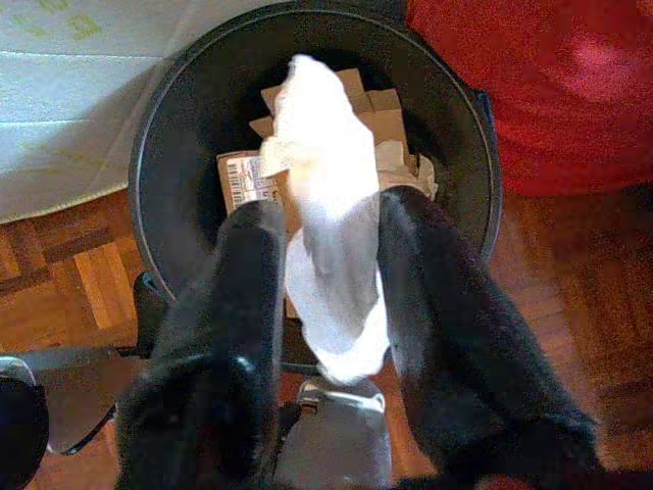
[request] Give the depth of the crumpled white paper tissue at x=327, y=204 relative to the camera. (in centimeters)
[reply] 9.5 centimetres
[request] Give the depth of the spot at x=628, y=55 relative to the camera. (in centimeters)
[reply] 19.5 centimetres
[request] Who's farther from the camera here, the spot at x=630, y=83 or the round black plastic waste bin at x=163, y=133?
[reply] the round black plastic waste bin at x=163, y=133
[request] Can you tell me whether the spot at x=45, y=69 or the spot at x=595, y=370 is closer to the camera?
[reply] the spot at x=45, y=69
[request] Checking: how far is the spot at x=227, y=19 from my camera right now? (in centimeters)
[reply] 30.1 centimetres
